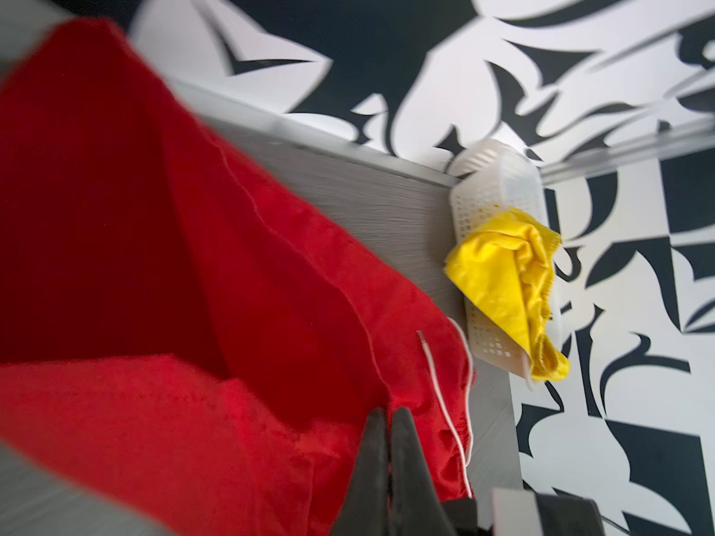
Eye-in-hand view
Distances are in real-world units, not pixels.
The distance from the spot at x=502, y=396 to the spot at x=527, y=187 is 40.3 centimeters.
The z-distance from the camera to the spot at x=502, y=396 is 59.7 centimeters.
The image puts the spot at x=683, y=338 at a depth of 47.4 centimeters.
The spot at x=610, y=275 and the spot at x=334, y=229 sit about 57.7 centimeters from each other.
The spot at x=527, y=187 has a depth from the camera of 57.5 centimeters.
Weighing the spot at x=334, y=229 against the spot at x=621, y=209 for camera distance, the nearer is the spot at x=334, y=229.
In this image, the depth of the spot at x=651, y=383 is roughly 51.1 centimeters.
